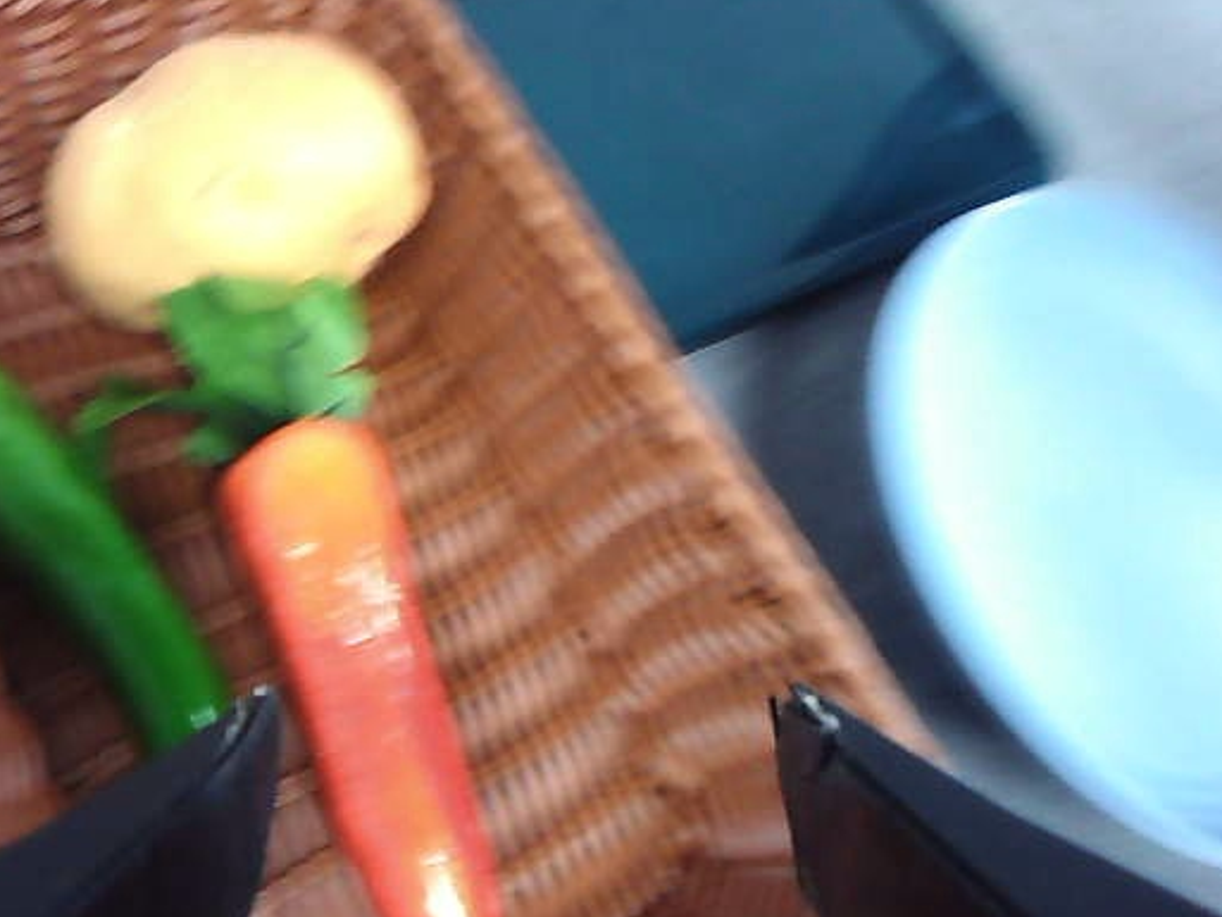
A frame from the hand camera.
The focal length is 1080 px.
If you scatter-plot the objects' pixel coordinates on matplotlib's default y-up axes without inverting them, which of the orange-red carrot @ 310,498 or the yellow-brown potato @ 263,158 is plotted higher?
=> the orange-red carrot
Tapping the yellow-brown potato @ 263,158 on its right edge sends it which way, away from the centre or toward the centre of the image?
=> away from the centre
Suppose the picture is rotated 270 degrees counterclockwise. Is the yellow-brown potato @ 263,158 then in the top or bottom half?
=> top
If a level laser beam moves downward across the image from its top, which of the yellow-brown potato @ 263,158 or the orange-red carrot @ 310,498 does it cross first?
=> the yellow-brown potato
